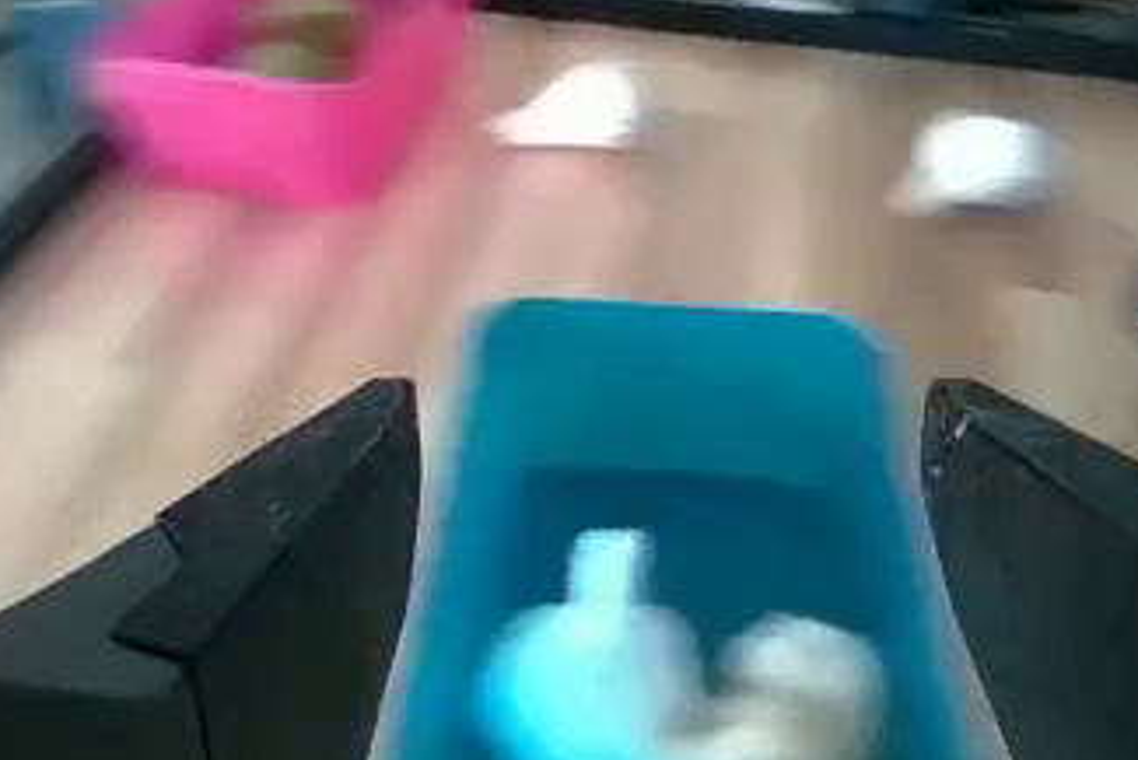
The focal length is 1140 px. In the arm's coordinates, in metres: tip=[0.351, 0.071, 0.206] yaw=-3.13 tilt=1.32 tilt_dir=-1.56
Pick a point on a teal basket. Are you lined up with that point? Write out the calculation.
Teal basket: pixel (688, 425)
Where the gripper would land if lowered straight down: below the image
Offset right in the image ≈ 0.023 m
Offset up in the image ≈ 0.198 m
Image right, in the arm's axes = (cos(yaw), sin(yaw)) = (cos(-3.13), sin(-3.13)) = (-1.000, -0.012)
Image up, in the arm's axes = (-sin(yaw), cos(yaw)) = (0.012, -1.000)
Move = offset right · image right + offset up · image up = 0.023 · (-1.000, -0.012) + 0.198 · (0.012, -1.000) = (-0.021, -0.198) m
Goal = tip + move = (0.351, 0.071) + (-0.021, -0.198) = (0.330, -0.127) m
Length of the move = √((-0.021)² + (-0.198)²) = 0.199 m
Lined up (within 0.02 m)? 0.199 ≥ 0.02, so no
